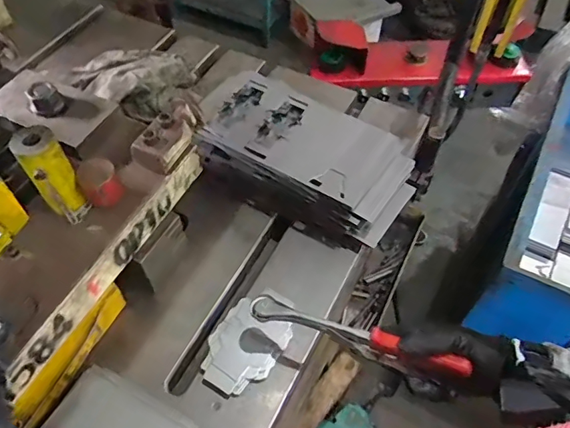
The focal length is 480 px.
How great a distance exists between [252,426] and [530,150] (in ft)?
4.329

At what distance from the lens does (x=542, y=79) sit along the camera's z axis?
1487 millimetres

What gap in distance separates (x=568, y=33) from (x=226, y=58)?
1.210 m

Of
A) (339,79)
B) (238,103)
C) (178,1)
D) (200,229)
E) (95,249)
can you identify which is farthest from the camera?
(178,1)

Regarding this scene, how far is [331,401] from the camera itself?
4.368ft

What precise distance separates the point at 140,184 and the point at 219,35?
7.398ft

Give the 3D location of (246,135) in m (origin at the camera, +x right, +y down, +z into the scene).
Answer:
(-0.054, -0.111, 0.676)

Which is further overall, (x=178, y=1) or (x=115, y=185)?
(x=178, y=1)

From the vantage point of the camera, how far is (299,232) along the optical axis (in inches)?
25.94

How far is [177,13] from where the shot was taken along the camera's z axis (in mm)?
2494

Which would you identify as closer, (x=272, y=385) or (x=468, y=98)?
(x=272, y=385)

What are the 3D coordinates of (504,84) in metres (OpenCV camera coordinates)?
(0.590, -0.347, 1.287)

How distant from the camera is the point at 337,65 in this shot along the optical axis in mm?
1229

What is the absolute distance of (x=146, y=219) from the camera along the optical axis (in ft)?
1.767

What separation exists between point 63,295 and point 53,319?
2.3 cm

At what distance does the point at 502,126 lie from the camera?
1.540 metres

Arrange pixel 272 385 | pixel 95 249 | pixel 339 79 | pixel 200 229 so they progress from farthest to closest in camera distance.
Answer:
pixel 339 79, pixel 200 229, pixel 272 385, pixel 95 249

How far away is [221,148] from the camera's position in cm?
67.6

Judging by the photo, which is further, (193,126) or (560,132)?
(560,132)

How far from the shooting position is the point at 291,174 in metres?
0.619

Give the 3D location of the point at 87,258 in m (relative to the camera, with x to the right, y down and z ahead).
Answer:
(-0.200, 0.045, 0.486)

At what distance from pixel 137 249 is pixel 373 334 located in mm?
277

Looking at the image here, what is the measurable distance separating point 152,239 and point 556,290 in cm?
83.4
